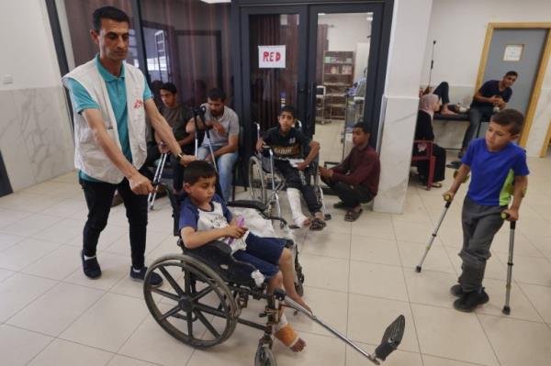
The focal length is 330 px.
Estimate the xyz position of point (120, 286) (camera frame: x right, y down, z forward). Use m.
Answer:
(-0.99, 0.66, 2.11)

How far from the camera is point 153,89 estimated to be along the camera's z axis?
3.88 meters

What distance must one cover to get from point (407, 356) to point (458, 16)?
496 centimetres

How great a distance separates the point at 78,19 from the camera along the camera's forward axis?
397 cm

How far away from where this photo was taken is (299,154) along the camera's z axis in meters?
3.04

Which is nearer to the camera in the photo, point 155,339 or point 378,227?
point 155,339

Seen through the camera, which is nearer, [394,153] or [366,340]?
[366,340]

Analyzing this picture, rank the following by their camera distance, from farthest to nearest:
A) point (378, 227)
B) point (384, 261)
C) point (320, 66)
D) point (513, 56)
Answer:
point (320, 66)
point (513, 56)
point (378, 227)
point (384, 261)

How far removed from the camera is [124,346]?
5.50 ft

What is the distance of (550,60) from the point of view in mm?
4750

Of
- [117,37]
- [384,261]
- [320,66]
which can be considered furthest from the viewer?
[320,66]

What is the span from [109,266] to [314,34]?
265 centimetres

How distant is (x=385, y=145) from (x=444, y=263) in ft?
3.67

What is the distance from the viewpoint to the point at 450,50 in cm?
495

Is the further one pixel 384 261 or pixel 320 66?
pixel 320 66

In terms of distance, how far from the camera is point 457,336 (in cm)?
174

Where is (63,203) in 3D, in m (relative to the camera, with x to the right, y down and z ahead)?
(-2.12, 0.20, 3.32)

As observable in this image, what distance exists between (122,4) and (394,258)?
12.6 feet

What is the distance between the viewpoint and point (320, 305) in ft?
6.41

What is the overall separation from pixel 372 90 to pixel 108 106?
2.35 m

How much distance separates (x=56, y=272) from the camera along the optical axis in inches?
88.4

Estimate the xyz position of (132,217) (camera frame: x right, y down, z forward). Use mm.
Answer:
(-876, 214, 2031)

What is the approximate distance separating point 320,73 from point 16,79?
590cm
